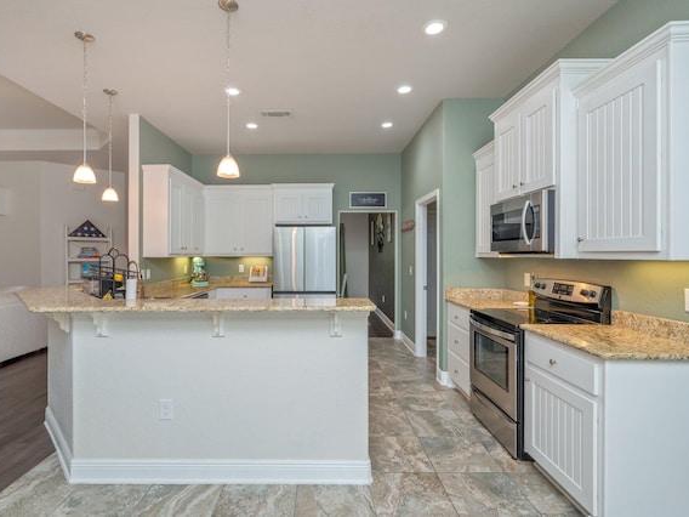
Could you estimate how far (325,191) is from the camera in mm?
5264

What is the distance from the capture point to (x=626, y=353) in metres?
1.67

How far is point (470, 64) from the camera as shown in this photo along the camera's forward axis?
3.07 meters

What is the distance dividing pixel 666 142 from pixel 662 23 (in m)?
0.86

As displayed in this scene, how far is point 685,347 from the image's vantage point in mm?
1782

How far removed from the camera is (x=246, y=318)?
7.04ft

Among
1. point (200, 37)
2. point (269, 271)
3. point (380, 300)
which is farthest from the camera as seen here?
point (380, 300)

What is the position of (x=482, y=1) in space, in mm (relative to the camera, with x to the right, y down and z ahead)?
(870, -1628, 2315)

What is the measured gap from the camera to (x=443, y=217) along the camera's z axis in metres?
3.76

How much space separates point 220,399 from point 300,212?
3.46m

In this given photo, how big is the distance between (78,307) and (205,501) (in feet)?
4.14

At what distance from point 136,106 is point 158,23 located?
1.61 meters

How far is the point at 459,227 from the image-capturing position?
3.73 metres

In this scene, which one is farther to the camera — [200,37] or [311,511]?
[200,37]

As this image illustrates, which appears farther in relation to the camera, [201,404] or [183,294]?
[183,294]

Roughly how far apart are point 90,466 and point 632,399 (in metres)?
2.92

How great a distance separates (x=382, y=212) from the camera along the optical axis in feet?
20.4

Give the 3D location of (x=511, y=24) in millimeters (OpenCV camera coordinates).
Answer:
(1164, -1635, 2561)

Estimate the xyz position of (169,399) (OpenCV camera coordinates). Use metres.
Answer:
(-1.05, 0.85, 2.14)

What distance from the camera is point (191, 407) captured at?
2.15 meters

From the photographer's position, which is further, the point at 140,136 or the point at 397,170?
the point at 397,170

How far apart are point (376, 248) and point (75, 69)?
5.59 metres

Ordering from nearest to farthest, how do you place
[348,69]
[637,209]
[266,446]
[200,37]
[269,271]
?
1. [637,209]
2. [266,446]
3. [200,37]
4. [348,69]
5. [269,271]
